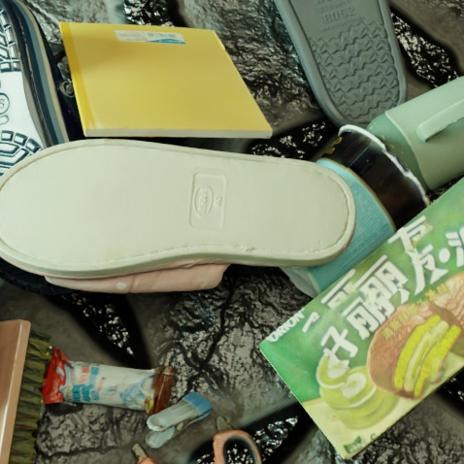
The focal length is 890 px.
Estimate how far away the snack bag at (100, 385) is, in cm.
69.7
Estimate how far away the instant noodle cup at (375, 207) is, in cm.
75.1
